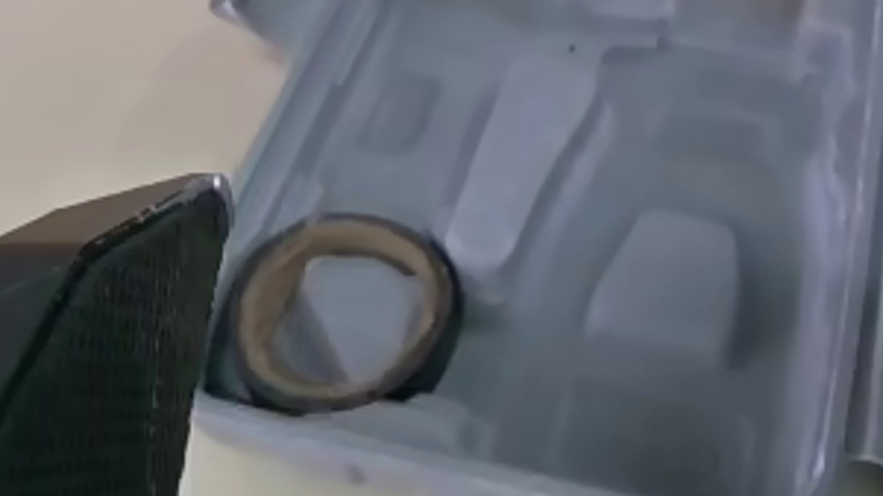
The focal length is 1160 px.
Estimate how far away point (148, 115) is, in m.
0.259
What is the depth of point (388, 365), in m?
0.206
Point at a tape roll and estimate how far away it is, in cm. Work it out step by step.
Location: (268, 286)
Edge pixels: (232, 329), (458, 291)
Apparent span = √((458 - 232)² + (329 - 291)²) = 229 px
Actual span ≈ 4.2 cm
Depth = focal length × actual span / apparent span = 1160 × 4.2 / 229 = 21.3 cm
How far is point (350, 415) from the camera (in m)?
0.195
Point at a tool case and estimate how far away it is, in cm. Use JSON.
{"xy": [717, 104], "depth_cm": 24.8}
